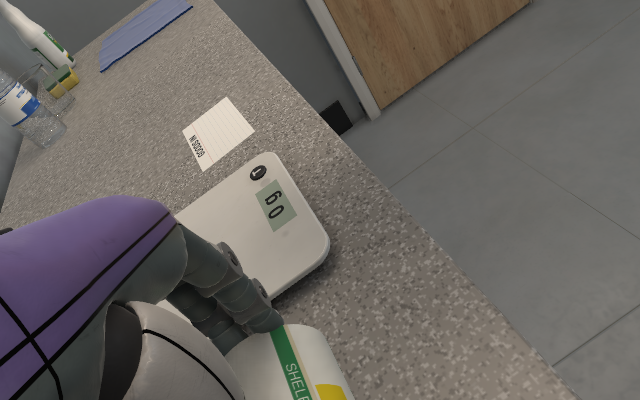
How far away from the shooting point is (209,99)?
0.654 metres

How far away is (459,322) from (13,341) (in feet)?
0.832

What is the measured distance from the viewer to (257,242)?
381 millimetres

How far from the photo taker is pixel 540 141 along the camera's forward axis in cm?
149.7

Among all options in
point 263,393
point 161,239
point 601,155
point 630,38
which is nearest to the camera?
point 161,239

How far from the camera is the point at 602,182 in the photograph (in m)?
1.304

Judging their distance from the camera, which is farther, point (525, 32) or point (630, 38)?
point (525, 32)

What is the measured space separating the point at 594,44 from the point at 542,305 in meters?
1.038

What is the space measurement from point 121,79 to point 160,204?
0.893m

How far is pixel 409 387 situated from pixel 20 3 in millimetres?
1614

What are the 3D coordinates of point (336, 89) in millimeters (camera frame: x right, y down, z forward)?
(68, -455, 1917)

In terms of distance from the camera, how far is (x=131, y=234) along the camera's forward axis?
4.08 inches

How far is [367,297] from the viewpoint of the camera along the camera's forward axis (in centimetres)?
31.8

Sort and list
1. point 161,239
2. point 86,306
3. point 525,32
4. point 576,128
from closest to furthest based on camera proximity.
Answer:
point 86,306, point 161,239, point 576,128, point 525,32

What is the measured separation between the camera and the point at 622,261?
1145 mm

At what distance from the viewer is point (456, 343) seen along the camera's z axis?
0.881 feet

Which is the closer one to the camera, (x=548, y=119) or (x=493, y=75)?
(x=548, y=119)

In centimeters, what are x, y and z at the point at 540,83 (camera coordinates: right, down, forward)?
(78.7, -41.6, 166.0)

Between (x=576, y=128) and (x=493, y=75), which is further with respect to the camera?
(x=493, y=75)

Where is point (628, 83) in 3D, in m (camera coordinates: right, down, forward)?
(0.979, -0.370, 1.476)

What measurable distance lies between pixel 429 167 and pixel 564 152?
42.9cm

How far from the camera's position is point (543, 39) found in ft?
5.908

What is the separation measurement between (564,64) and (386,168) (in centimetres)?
72.8
